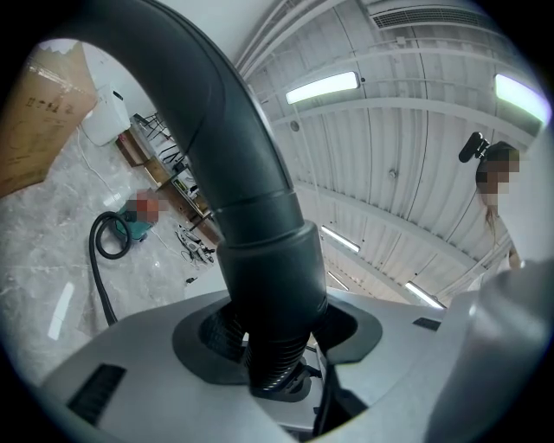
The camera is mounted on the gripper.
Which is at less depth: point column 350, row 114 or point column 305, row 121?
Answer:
Point column 350, row 114.
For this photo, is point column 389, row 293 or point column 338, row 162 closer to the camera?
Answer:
Point column 338, row 162.
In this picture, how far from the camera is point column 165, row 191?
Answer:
Approximately 6.6 ft.
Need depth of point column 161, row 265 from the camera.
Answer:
Approximately 3.4 ft.
